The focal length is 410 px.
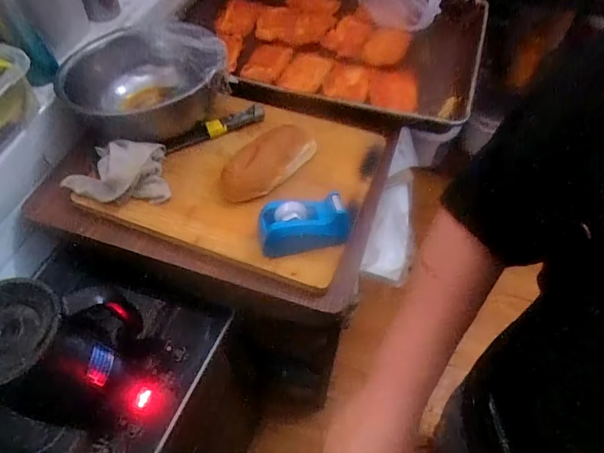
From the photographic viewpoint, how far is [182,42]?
1.986ft

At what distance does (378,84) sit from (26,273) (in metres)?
0.692

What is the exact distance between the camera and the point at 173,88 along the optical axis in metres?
0.728

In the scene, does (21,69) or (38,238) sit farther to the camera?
(38,238)

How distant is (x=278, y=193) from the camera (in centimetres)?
59.8

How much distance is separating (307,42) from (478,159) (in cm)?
55.5

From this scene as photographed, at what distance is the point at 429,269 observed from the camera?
0.361m

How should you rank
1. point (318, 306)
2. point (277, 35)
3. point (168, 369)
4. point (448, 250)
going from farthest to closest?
point (277, 35), point (168, 369), point (318, 306), point (448, 250)

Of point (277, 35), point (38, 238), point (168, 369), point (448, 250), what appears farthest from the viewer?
point (277, 35)

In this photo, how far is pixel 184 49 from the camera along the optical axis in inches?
24.13

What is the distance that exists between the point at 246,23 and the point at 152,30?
12.70 inches

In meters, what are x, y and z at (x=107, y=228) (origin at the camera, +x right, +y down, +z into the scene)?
(-0.268, 0.003, 0.569)

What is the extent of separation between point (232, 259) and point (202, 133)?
0.218 metres

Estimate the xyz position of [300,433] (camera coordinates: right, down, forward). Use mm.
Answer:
(-4, 570, 1135)

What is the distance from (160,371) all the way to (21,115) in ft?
1.326

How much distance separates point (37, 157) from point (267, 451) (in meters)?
0.916

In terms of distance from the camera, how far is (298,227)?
507 millimetres

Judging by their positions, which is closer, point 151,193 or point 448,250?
point 448,250

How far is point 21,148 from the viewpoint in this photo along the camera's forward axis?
0.589 m

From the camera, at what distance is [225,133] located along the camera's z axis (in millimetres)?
658

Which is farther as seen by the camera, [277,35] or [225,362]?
[225,362]

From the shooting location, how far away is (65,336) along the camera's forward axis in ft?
1.662

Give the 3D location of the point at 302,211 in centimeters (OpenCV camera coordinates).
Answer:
(0.0, -1.9, 50.7)
